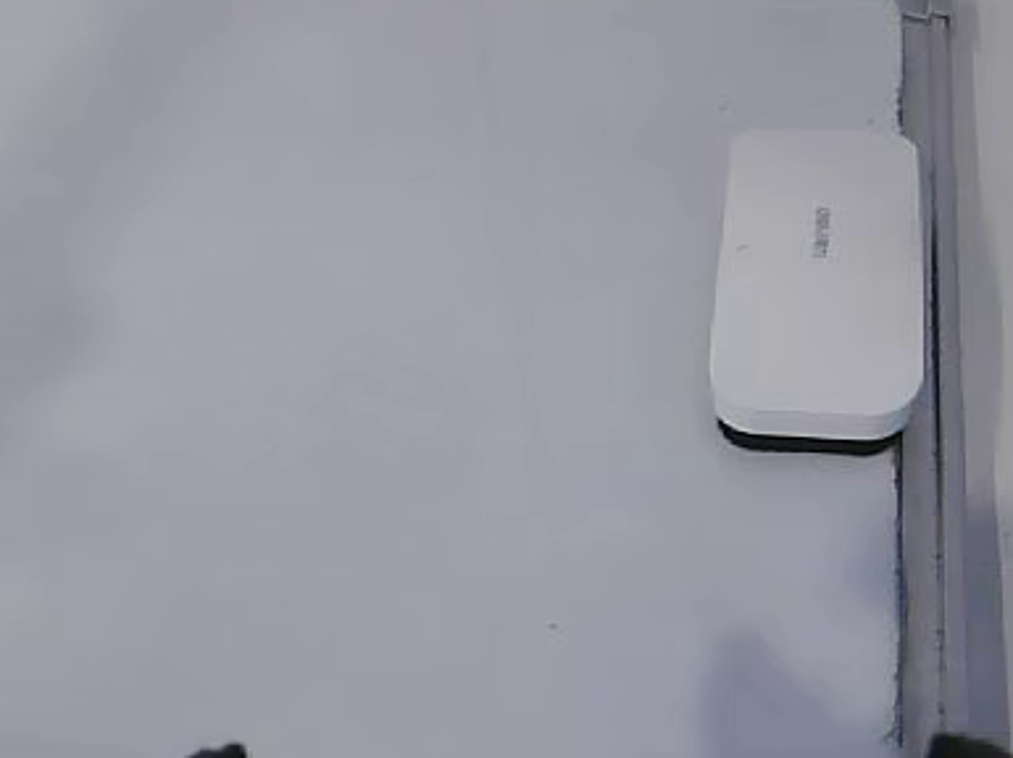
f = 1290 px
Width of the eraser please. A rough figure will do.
My estimate is 64 millimeters.
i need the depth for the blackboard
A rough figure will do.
Estimated at 412 millimeters.
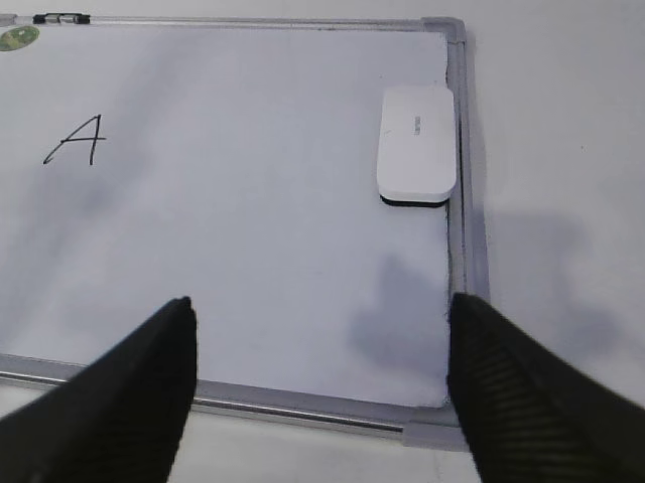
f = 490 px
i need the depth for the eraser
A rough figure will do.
Estimated at 405 millimeters.
